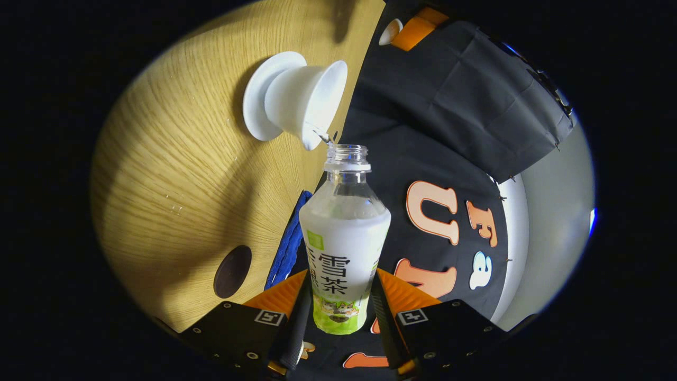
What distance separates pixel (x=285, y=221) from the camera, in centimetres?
~32.4 cm
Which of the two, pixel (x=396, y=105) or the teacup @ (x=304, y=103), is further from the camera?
pixel (x=396, y=105)
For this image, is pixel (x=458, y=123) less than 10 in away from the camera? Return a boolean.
false
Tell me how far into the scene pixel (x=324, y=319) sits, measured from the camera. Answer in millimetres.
~107 mm
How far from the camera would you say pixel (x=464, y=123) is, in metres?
~0.666 m
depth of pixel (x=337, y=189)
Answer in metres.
~0.089 m
